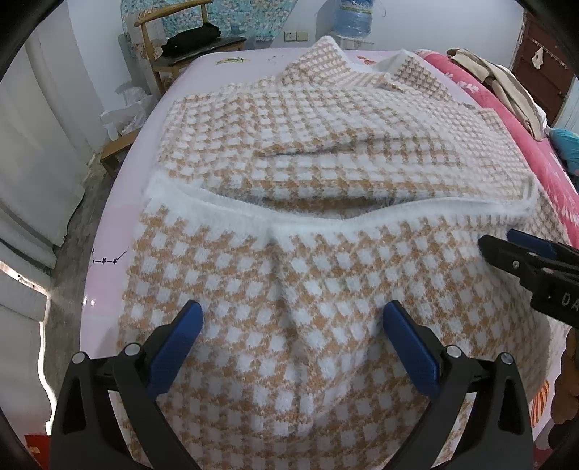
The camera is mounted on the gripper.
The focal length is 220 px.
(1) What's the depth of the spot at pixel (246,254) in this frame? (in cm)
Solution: 11.4 cm
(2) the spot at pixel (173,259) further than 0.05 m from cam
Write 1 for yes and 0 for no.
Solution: 1
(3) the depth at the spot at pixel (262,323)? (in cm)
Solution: 10.1 cm
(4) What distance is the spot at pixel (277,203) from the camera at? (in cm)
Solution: 12.3 cm
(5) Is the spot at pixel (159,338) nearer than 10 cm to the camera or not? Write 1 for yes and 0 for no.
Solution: 1
